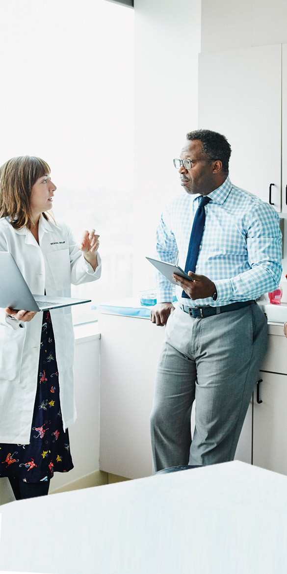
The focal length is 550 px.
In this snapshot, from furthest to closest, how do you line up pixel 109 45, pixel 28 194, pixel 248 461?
pixel 109 45 > pixel 248 461 > pixel 28 194

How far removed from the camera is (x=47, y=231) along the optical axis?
2076 mm

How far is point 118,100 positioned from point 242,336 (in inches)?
69.7

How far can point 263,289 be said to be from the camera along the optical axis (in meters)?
1.94

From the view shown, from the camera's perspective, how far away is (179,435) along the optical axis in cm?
219

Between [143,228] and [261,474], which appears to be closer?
[261,474]

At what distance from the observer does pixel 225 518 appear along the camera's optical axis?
0.30 meters

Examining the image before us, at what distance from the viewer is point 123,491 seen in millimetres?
324

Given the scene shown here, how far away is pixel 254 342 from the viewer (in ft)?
6.88

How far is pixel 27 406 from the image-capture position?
1.98 metres

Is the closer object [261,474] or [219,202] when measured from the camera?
[261,474]

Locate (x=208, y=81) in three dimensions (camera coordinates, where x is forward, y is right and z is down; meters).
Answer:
(2.55, 0.30, -0.95)

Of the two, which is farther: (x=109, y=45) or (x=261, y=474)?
(x=109, y=45)

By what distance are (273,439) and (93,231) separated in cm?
111

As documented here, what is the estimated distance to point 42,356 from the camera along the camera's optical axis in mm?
2027

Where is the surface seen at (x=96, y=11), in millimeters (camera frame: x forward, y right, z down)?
(2965, -253, -1480)

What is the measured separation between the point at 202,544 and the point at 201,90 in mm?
2523

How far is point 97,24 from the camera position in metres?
2.99

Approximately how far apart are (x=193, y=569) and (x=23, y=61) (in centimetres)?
267

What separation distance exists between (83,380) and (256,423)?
85cm

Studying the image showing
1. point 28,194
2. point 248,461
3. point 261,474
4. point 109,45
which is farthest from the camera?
point 109,45

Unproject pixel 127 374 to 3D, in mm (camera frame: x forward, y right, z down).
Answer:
(2682, -79, 422)

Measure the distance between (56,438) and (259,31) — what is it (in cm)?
196
